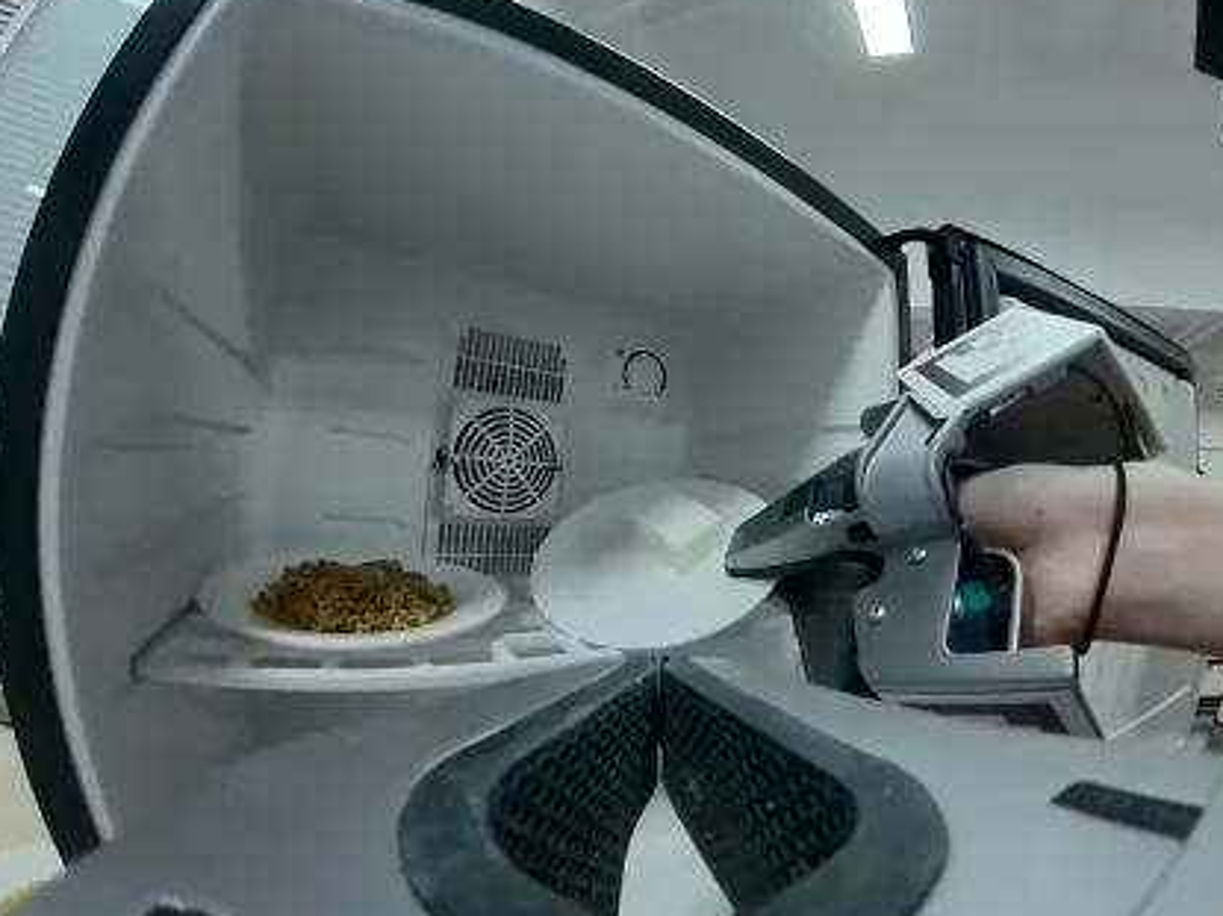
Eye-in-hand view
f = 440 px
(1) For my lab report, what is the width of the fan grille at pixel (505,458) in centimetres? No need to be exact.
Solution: 8
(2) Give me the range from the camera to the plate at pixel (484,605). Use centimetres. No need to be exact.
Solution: 21
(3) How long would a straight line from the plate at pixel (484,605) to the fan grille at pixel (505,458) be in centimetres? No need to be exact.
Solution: 14
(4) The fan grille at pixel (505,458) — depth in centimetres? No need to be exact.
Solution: 33
